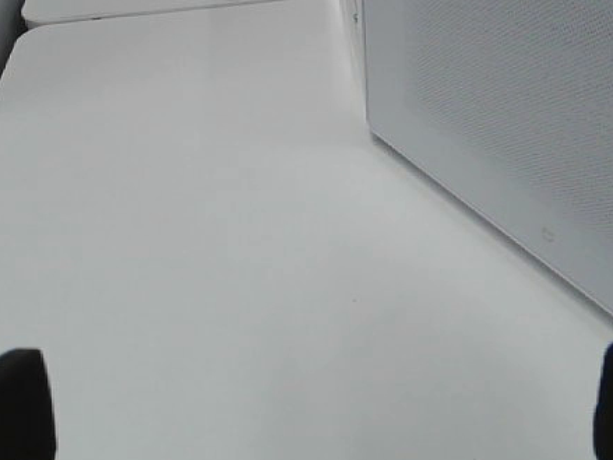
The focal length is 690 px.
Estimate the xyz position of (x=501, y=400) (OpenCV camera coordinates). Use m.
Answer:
(0.107, 0.093, 0.379)

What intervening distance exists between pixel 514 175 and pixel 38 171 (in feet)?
1.203

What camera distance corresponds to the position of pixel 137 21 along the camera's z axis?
2.247ft

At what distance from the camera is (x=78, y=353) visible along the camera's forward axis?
435 millimetres

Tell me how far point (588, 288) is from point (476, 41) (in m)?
0.159

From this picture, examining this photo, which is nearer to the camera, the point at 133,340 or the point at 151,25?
the point at 133,340

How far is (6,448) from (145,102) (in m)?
0.520

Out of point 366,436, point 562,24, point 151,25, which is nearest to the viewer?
point 562,24

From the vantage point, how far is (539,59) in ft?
1.110

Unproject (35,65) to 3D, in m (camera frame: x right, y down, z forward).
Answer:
(-0.254, -0.155, 0.656)

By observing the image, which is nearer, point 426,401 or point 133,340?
point 426,401

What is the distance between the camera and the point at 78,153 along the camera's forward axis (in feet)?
1.847

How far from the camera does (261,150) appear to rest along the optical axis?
53.9 centimetres

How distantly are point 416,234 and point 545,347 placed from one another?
0.112m

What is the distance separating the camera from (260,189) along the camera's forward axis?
510 mm

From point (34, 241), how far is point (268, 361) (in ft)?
0.681

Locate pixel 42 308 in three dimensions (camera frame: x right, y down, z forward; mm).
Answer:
(-173, 51, 462)

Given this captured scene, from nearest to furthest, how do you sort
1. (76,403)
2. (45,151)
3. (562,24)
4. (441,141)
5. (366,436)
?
(562,24) < (366,436) < (76,403) < (441,141) < (45,151)

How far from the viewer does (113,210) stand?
51.5 cm

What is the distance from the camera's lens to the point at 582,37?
30.9 cm

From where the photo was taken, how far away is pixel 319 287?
0.444 meters

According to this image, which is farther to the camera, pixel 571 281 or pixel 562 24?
pixel 571 281

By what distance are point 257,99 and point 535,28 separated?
0.959 feet
